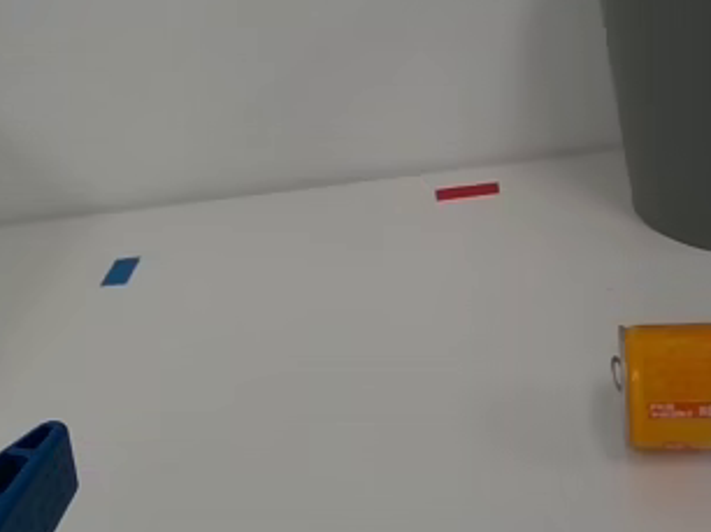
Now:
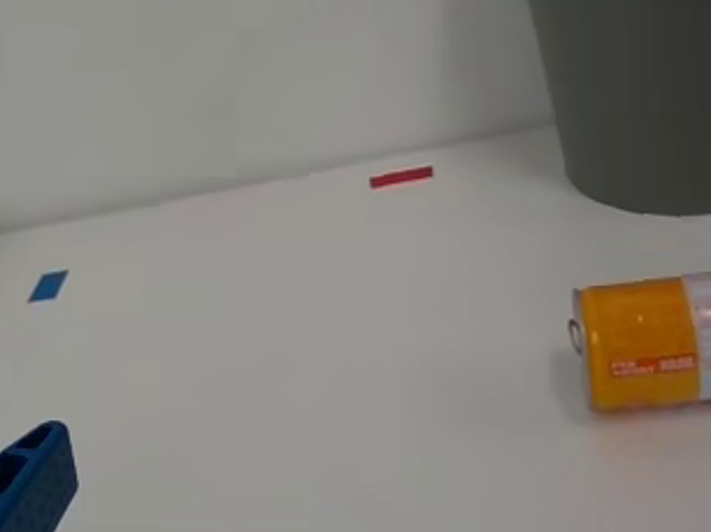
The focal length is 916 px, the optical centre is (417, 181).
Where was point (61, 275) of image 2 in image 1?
[133, 261]
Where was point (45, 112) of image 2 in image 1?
[130, 103]
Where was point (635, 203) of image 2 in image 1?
[696, 238]
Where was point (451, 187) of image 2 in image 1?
[516, 205]
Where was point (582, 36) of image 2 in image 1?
[654, 68]
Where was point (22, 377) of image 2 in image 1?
[88, 357]
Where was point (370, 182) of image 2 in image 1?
[436, 194]
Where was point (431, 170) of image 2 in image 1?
[497, 187]
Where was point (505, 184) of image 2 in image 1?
[568, 208]
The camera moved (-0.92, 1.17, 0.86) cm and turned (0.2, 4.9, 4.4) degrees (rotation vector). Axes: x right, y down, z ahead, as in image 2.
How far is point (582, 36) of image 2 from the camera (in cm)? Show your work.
Same point in image 1: (654, 68)
Lens distortion: small
Without the rotation = (654, 68) rotated by (-0.2, -4.9, -4.4) degrees = (563, 59)
Shift in y = 59 - 36 = 23 px
Pixels from centre = 59 - 181 = -122 px
Depth = (focal length * move down - pixels from centre * move ahead) / shift = (916 * 1.17 - (-122) * 0.86) / 23 = (1071.72 - (-104.92)) / 23 = 1176.64 / 23 = 51.2 cm
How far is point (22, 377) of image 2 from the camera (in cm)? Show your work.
Same point in image 1: (88, 357)
Lens distortion: small
Without the rotation = (88, 357) rotated by (-0.2, -4.9, -4.4) degrees = (12, 395)
Shift in y = 395 - 377 = 18 px
Pixels from centre = 395 - 181 = 214 px
Depth = (focal length * move down - pixels from centre * move ahead) / shift = (916 * 1.17 - 214 * 0.86) / 18 = (1071.72 - 184.04) / 18 = 887.68 / 18 = 49.3 cm
